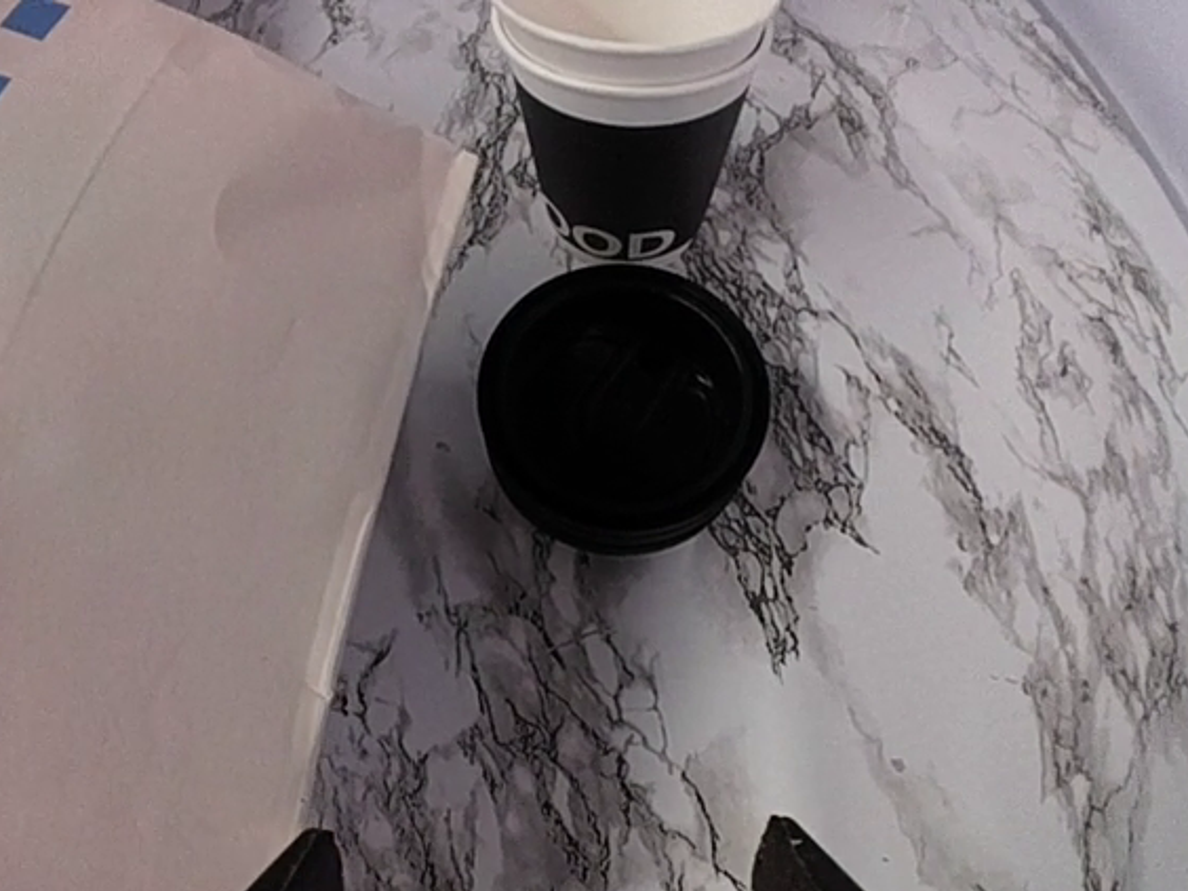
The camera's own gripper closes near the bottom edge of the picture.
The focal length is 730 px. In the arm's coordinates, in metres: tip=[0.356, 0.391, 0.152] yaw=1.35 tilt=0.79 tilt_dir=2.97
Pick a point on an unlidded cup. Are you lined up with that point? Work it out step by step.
Unlidded cup: at (630, 156)
Where the gripper would land, going straight down: (566, 800)
Gap right in the picture: about 0.026 m
Gap up in the picture: about 0.188 m
Picture right, in the arm's axes = (cos(yaw), sin(yaw)) = (cos(1.35), sin(1.35)) = (0.219, 0.976)
Picture up, in the arm's axes = (-sin(yaw), cos(yaw)) = (-0.976, 0.219)
Move = gap right * picture right + gap up * picture up = 0.026 * (0.219, 0.976) + 0.188 * (-0.976, 0.219) = (-0.178, 0.067) m
Goal = tip + move = (0.356, 0.391) + (-0.178, 0.067) = (0.178, 0.458) m
Distance to move = sqrt((-0.178)^2 + 0.067^2) = 0.190 m
Lined up (within 0.02 m)? 0.190 >= 0.02, so no
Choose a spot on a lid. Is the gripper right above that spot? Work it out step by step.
Lid: at (622, 378)
Where the gripper would land, going straight down: (566, 800)
Gap right in the picture: about 0.022 m
Gap up in the picture: about 0.135 m
Picture right, in the arm's axes = (cos(yaw), sin(yaw)) = (cos(1.35), sin(1.35)) = (0.219, 0.976)
Picture up, in the arm's axes = (-sin(yaw), cos(yaw)) = (-0.976, 0.219)
Move = gap right * picture right + gap up * picture up = 0.022 * (0.219, 0.976) + 0.135 * (-0.976, 0.219) = (-0.127, 0.051) m
Goal = tip + move = (0.356, 0.391) + (-0.127, 0.051) = (0.229, 0.442) m
Distance to move = sqrt((-0.127)^2 + 0.051^2) = 0.137 m
Lined up (within 0.02 m)? 0.137 >= 0.02, so no
